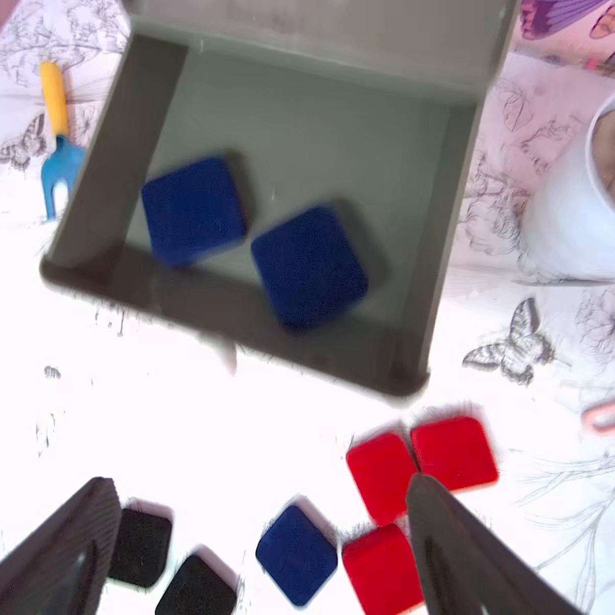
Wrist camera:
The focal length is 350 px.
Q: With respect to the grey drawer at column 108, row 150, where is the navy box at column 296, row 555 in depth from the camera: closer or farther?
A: Farther
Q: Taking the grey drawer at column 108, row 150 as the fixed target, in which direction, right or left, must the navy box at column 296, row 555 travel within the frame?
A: Left
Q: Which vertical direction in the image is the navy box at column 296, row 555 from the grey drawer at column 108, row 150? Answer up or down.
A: Down
